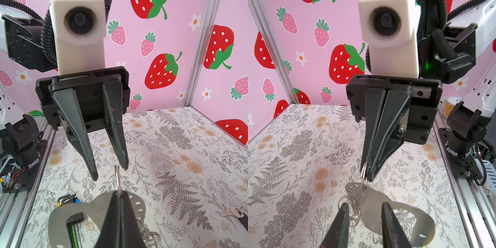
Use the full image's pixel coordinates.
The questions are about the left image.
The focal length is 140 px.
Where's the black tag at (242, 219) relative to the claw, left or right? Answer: right
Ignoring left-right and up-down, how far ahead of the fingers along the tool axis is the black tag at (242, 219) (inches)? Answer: 4.9 inches
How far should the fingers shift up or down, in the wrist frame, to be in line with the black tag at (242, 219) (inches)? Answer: 9.6 inches down
